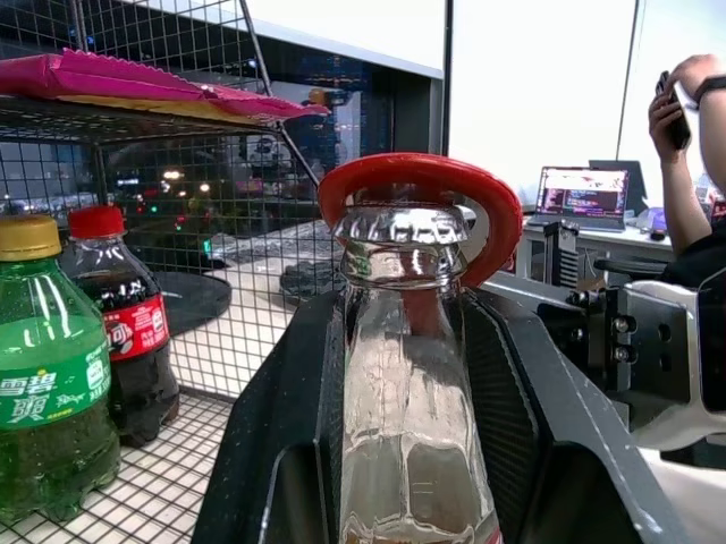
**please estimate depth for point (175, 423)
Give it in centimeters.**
approximately 32.3 centimeters

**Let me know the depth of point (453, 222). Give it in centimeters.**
approximately 8.6 centimeters

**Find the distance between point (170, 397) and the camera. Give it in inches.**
approximately 12.2 inches

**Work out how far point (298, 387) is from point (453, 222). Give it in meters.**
approximately 0.044 meters

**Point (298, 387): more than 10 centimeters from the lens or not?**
no

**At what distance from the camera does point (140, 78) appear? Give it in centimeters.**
approximately 15.8 centimeters

